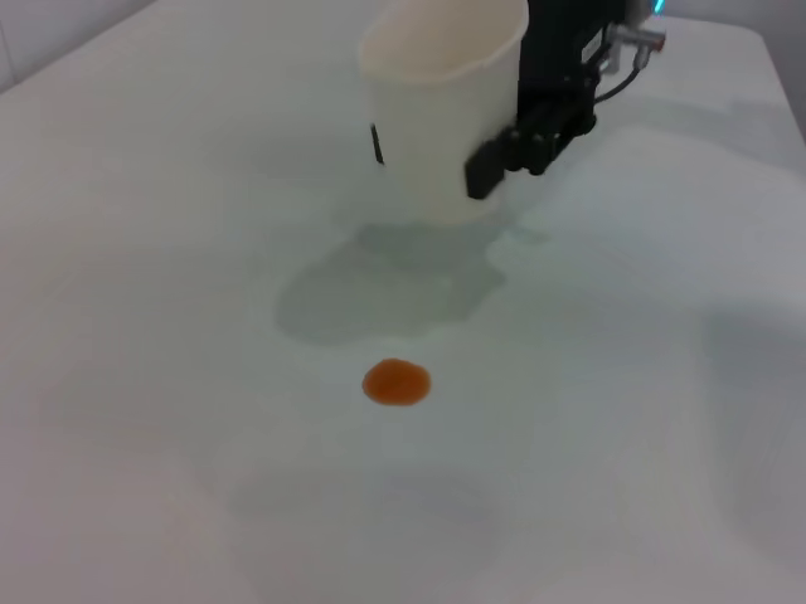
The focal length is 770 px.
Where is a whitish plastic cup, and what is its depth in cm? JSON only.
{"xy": [466, 88], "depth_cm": 30.4}
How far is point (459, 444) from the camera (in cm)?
33.0
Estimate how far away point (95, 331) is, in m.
0.371
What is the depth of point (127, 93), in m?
0.580
